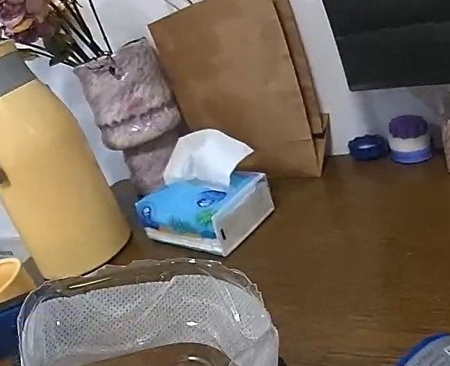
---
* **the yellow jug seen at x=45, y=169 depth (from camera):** 18.6 in.
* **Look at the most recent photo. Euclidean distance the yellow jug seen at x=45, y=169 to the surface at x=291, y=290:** 12.1 in.
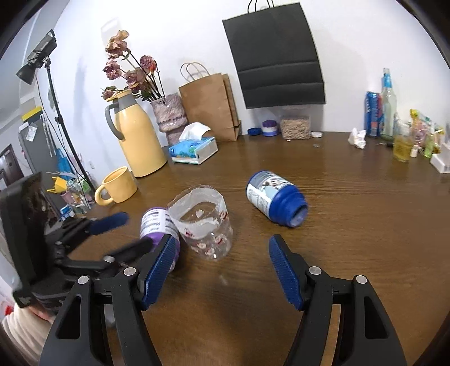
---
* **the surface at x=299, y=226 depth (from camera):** 9.7 in.
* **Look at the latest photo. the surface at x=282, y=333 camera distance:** 5.2 in.
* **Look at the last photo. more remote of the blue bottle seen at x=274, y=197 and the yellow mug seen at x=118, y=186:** The yellow mug.
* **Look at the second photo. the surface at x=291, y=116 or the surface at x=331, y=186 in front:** The surface at x=331, y=186.
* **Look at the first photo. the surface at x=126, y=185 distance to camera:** 31.0 in.
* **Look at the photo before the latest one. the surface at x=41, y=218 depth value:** 19.0 in.
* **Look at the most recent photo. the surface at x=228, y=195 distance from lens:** 14.2 in.
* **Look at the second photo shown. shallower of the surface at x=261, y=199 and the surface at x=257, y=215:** The surface at x=261, y=199.
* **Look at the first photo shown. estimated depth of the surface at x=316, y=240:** 17.4 in.
